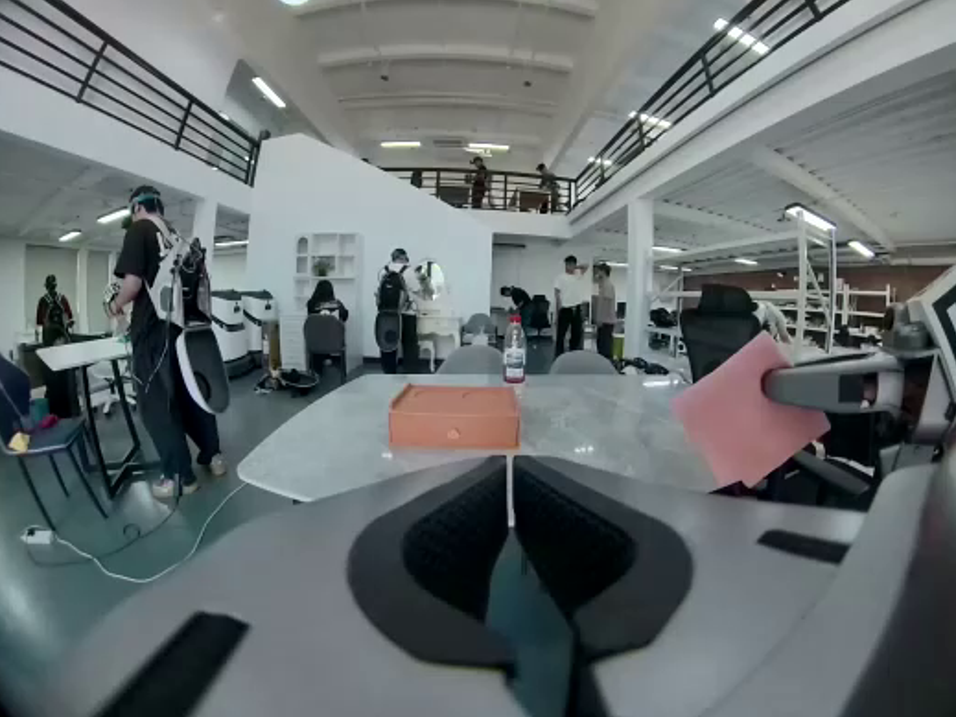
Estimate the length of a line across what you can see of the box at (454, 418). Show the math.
Physical size ≈ 23.9 cm
Edges: (389, 418), (520, 418)
Size in the image = 520 − 389 = 131 px
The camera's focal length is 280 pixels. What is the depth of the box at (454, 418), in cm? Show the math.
Distance = focal length × physical size ÷ size in the image = 280 × 23.9 ÷ 131 = 51.1 cm
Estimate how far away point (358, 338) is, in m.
3.632
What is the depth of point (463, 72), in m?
4.504
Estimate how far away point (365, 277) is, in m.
3.600
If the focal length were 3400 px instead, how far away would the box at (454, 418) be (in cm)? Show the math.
Distance = focal length × physical size ÷ size in the image = 3400 × 23.9 ÷ 131 = 620.3 cm
